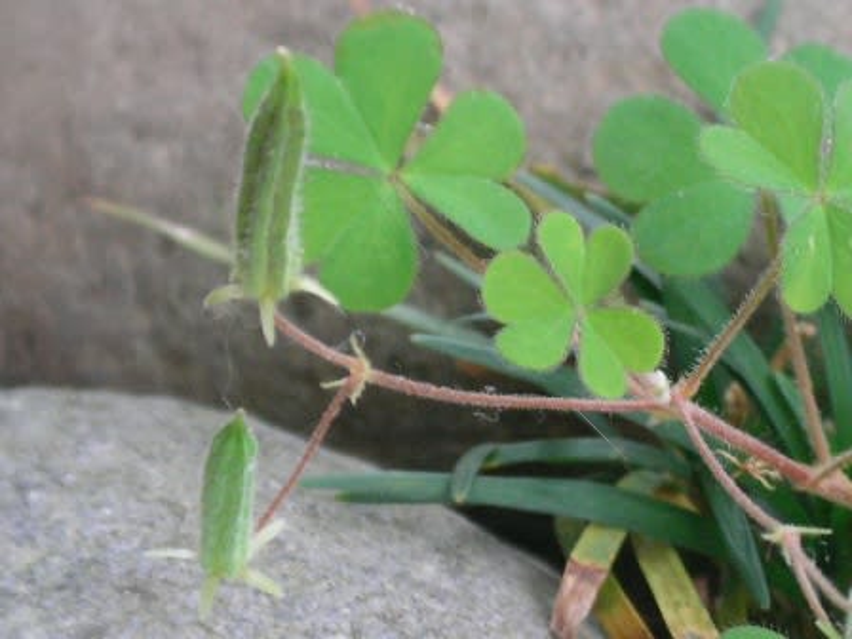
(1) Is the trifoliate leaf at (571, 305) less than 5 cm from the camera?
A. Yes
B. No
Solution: B
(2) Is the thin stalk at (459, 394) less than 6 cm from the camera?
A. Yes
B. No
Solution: B
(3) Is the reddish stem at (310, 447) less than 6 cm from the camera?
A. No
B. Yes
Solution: A
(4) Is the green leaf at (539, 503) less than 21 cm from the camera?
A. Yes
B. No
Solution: A
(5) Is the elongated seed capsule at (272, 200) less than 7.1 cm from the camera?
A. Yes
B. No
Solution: B
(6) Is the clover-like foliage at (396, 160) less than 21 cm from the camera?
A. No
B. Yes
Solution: B
